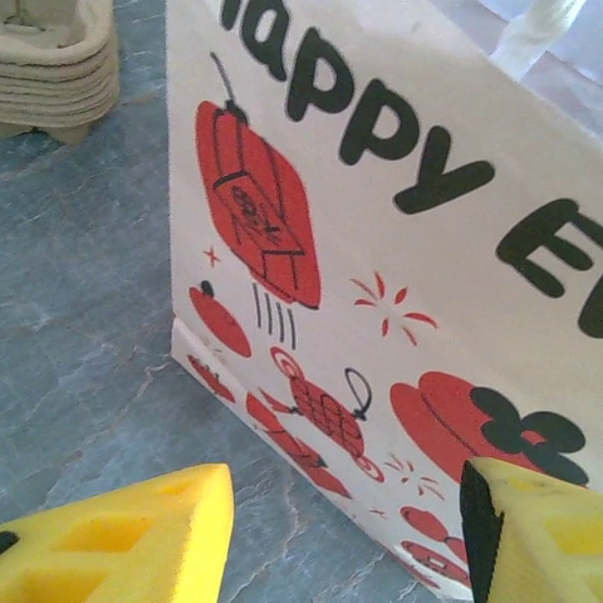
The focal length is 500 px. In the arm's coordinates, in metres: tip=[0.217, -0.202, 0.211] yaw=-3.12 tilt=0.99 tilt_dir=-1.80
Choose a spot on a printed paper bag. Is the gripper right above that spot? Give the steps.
Printed paper bag: at (445, 253)
Spot straight below the gripper: (218, 540)
Error right in the picture ≈ 0.014 m
Error up in the picture ≈ 0.042 m
Picture right, in the arm's axes = (cos(yaw), sin(yaw)) = (cos(-3.12), sin(-3.12)) = (-1.000, -0.022)
Picture up, in the arm's axes = (-sin(yaw), cos(yaw)) = (0.022, -1.000)
Move = error right × picture right + error up × picture up = 0.014 × (-1.000, -0.022) + 0.042 × (0.022, -1.000) = (-0.013, -0.042) m
Target = tip + move = (0.217, -0.202) + (-0.013, -0.042) = (0.204, -0.244) m
Length of the move = √((-0.013)² + (-0.042)²) = 0.044 m
Lined up (within 0.02 m)? 0.044 ≥ 0.02, so no
